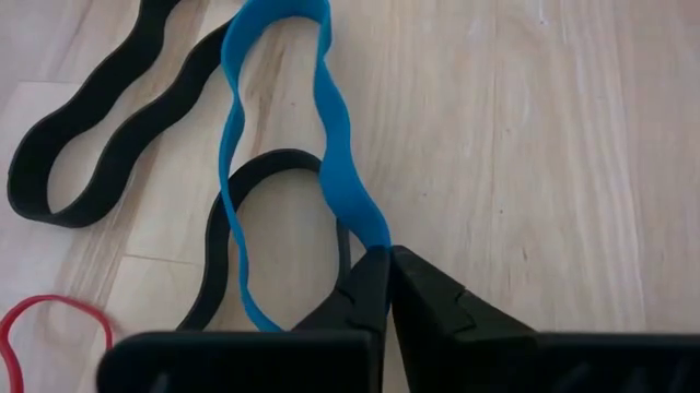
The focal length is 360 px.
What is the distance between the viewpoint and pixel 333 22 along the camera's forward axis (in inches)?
6.50

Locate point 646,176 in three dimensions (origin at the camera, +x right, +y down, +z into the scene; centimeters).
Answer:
(10.2, -0.8, 12.1)

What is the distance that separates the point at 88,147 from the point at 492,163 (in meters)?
0.18

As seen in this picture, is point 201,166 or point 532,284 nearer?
point 532,284

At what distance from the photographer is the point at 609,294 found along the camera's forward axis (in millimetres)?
111

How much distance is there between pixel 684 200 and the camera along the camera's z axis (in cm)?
11.7

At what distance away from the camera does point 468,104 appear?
14.0 centimetres

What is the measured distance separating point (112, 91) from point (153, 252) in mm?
86

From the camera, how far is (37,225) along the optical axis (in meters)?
0.15

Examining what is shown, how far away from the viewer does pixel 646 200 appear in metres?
0.12

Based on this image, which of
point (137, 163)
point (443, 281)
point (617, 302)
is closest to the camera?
point (443, 281)

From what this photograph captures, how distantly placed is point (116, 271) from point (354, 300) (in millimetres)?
118

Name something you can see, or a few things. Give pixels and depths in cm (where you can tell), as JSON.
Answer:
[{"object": "black band", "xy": [263, 236]}, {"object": "blue band", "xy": [287, 142]}, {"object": "table", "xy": [525, 130], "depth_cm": 13.3}]

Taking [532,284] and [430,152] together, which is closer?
[532,284]

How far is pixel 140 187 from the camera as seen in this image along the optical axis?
15.1 centimetres

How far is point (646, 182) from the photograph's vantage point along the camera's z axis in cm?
12.0

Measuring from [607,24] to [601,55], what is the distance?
0.02 m

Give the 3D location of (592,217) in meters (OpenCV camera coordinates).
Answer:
(0.082, 0.007, 0.119)
